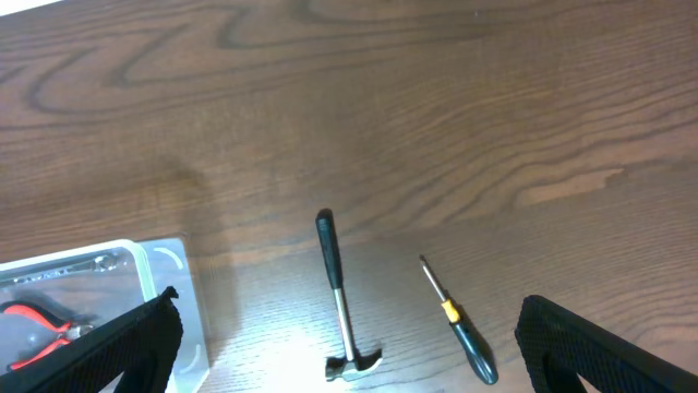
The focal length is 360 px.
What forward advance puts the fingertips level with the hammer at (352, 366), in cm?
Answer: 20.6
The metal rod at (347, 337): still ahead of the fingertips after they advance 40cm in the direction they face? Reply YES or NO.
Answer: NO.
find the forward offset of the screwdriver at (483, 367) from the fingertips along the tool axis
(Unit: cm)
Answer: 19.5
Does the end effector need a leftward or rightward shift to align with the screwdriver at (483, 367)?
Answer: right
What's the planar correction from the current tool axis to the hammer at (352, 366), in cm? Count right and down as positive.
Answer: [0.6, 26.4]
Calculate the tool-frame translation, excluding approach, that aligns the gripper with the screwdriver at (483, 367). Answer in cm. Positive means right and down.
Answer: [14.6, 25.2]
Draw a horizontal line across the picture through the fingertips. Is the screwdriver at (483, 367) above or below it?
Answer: Below.
